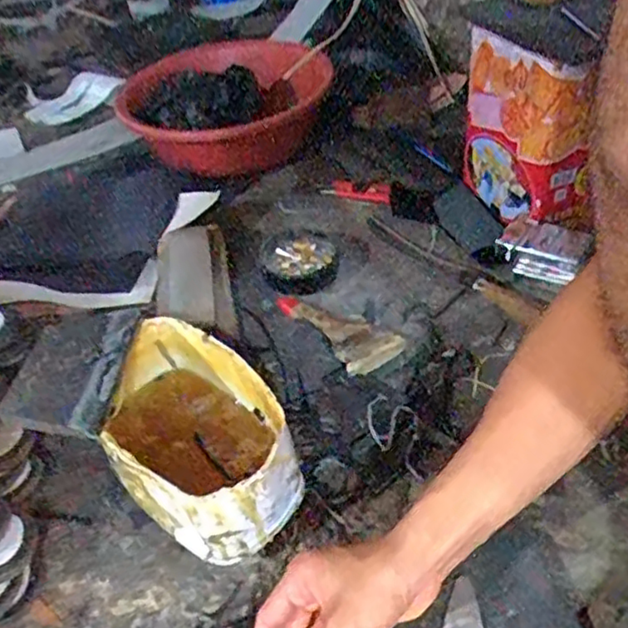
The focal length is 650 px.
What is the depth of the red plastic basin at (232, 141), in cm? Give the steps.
Endpoints: (115, 101), (321, 101)
Real span ~ 33.7 cm
Span in the image = 321 - 115 = 206 px
Distance from the camera = focal length * real span / span in the image = 650 * 33.7 / 206 = 106.3 cm
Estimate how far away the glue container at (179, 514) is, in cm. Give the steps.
Endpoints: (128, 351), (291, 516)
Real span ~ 20.1 cm
Span in the image = sqrt((291 - 128)**2 + (516 - 351)**2) = 232 px
Distance from the camera = focal length * real span / span in the image = 650 * 20.1 / 232 = 56.3 cm
